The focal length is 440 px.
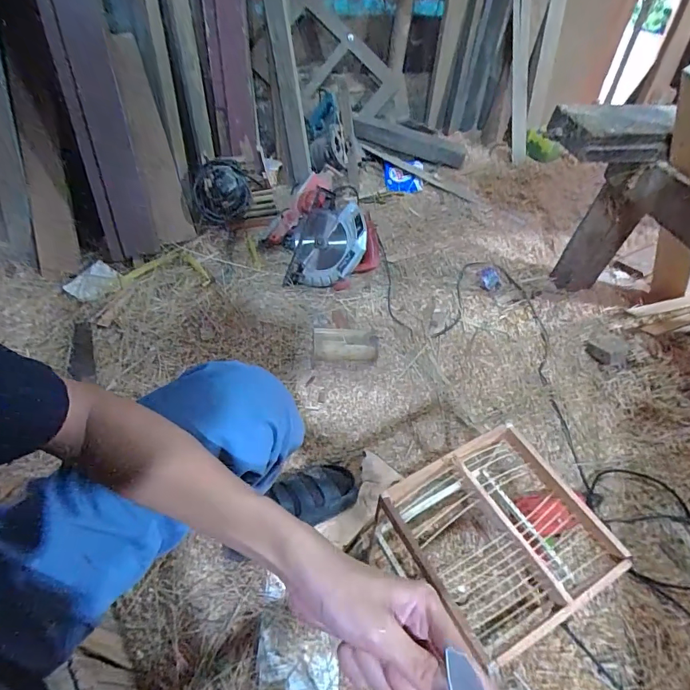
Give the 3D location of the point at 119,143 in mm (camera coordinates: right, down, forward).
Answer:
(-632, -563, 1220)

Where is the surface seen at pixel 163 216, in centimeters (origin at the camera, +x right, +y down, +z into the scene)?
(-53.6, -38.0, 129.0)

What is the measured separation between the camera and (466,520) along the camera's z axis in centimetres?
86.0

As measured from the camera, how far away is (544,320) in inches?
47.58

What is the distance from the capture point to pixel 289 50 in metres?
1.242

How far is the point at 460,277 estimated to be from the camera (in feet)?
4.327

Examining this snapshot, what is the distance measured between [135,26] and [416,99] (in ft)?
3.855

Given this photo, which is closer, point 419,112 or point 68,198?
point 68,198

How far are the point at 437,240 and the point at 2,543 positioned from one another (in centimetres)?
132.2

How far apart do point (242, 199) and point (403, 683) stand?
1251 millimetres

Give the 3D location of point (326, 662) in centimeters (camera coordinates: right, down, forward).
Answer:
(-3.0, 52.0, 71.4)

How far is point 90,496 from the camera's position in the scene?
401 millimetres

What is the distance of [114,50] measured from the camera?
1135 mm

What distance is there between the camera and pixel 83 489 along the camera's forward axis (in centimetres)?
40.2

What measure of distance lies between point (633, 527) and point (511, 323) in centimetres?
55.7

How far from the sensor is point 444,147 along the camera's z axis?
1646 millimetres

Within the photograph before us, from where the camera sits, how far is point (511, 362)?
1137 mm

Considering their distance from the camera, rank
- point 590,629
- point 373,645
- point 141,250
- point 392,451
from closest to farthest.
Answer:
1. point 373,645
2. point 590,629
3. point 392,451
4. point 141,250

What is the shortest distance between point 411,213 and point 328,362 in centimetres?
69.2

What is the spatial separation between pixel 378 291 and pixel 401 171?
64.0 cm

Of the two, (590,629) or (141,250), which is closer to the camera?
(590,629)

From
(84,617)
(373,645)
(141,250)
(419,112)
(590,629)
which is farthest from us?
(419,112)

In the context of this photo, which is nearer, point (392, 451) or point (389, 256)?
point (392, 451)
